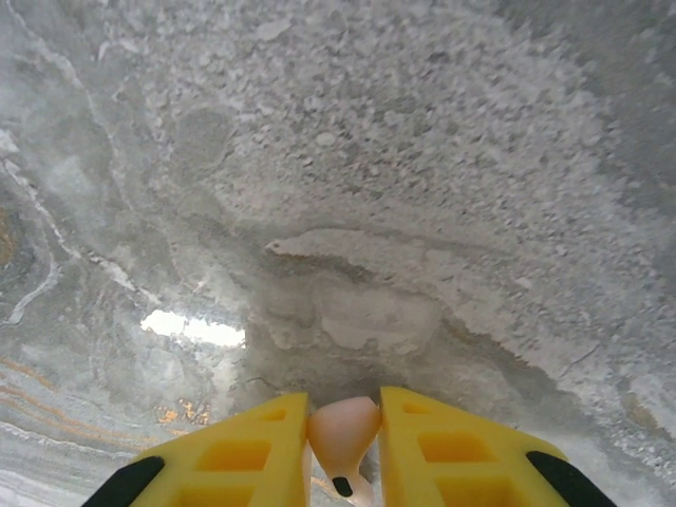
Q: i need the depth for the earbud near column 343, row 435
A: 3.3 inches.
Q: i need the depth for point column 356, row 276
A: 3.3 inches.
Q: i need the depth for point column 305, row 468
A: 3.1 inches.
Q: i need the depth for point column 506, row 436
A: 2.7 inches.
Q: i need the depth for point column 399, row 85
A: 2.9 inches.
Q: i need the depth for point column 481, row 458
A: 2.7 inches.
Q: Tell me the distance from the viewpoint to point column 58, row 208.
A: 3.3 inches.
